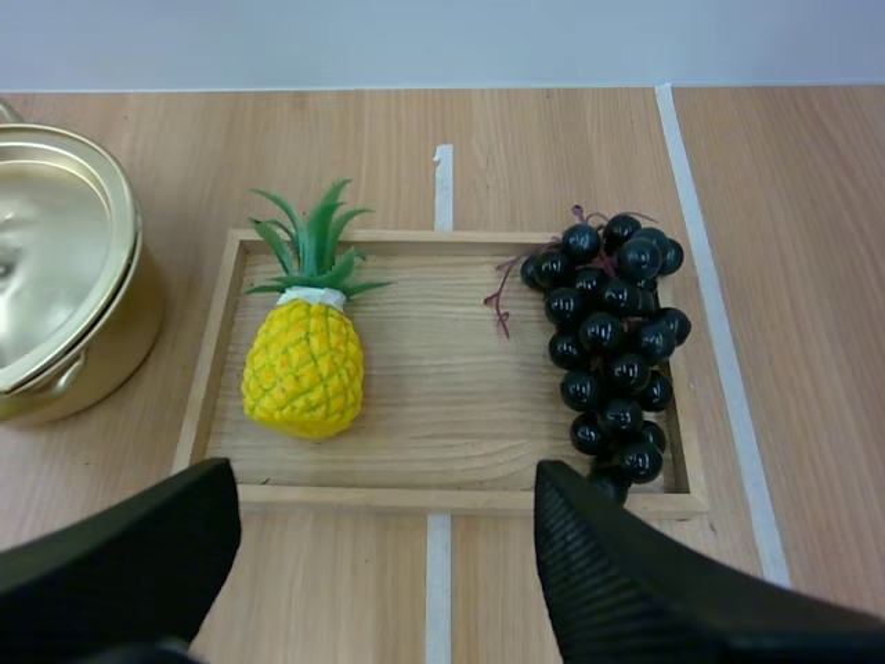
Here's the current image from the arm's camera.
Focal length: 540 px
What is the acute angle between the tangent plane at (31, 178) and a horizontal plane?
4 deg
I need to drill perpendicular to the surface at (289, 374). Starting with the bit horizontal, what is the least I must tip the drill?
82 deg
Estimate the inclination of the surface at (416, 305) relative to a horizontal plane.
1 deg
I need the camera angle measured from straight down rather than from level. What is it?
26 deg
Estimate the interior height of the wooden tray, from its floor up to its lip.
1.6 centimeters
